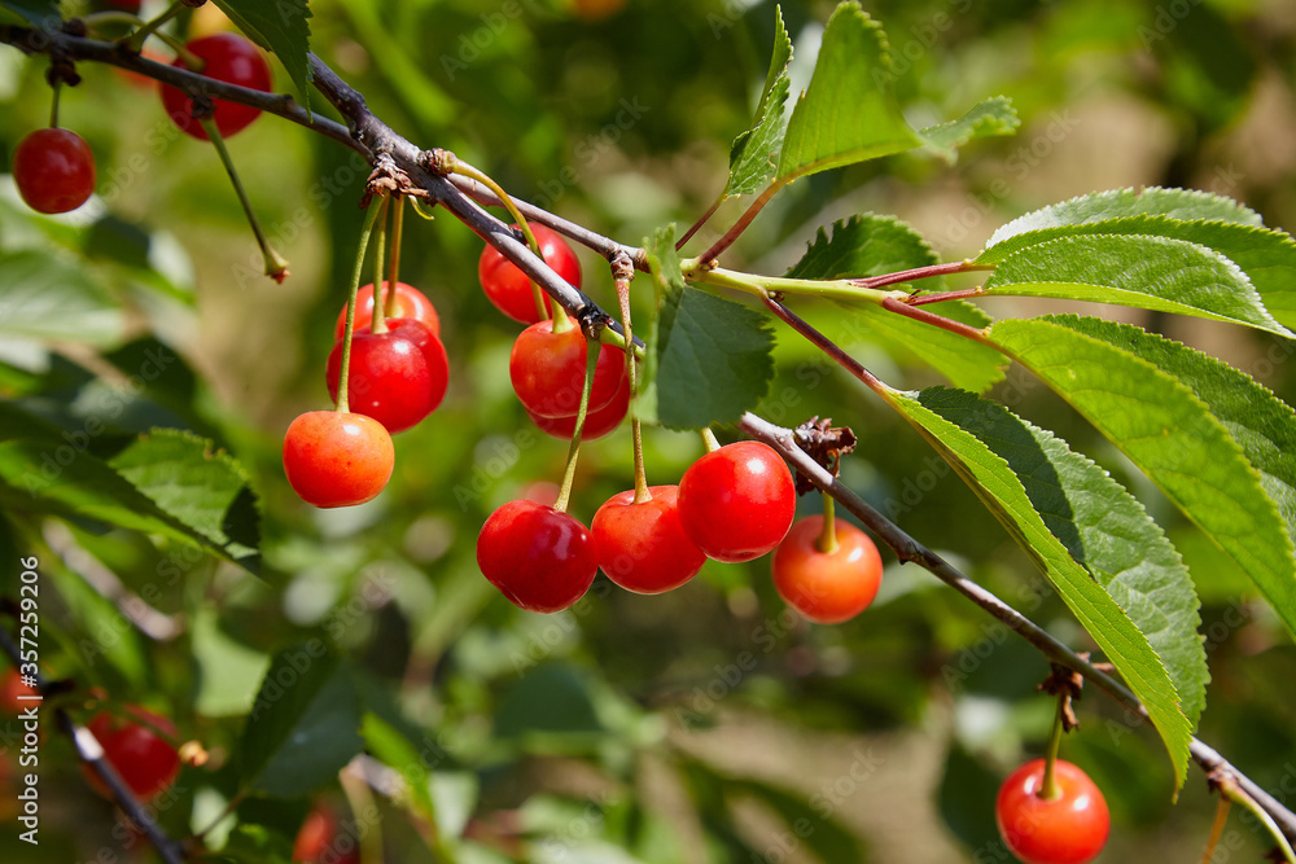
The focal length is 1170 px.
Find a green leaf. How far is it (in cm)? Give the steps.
Location: (1054, 555)
Edge pixels: (929, 395), (1186, 772)
Size in pixels = sqrt((1186 - 929)^2 + (772 - 395)^2) = 456 px
Real size ≈ 6.9 cm
Depth = focal length * real size / size in pixels = 1170 * 6.9 / 456 = 17.7 cm
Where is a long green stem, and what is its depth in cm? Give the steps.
Location: (350, 311)
Edge pixels: (340, 409), (371, 207)
Size in pixels = sqrt((371 - 340)^2 + (409 - 207)^2) = 204 px
Real size ≈ 3.4 cm
Depth = focal length * real size / size in pixels = 1170 * 3.4 / 204 = 19.5 cm
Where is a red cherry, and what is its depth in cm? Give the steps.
Location: (738, 501)
Edge pixels: (701, 549), (774, 451)
Size in pixels = sqrt((774 - 701)^2 + (549 - 451)^2) = 122 px
Real size ≈ 1.9 cm
Depth = focal length * real size / size in pixels = 1170 * 1.9 / 122 = 18.2 cm
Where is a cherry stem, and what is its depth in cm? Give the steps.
Location: (631, 380)
Edge pixels: (616, 266), (642, 501)
Size in pixels = sqrt((642 - 616)^2 + (501 - 266)^2) = 236 px
Real size ≈ 3.8 cm
Depth = focal length * real size / size in pixels = 1170 * 3.8 / 236 = 18.8 cm
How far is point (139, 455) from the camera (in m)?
0.231
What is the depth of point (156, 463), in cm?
22.9
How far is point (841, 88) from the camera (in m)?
0.170
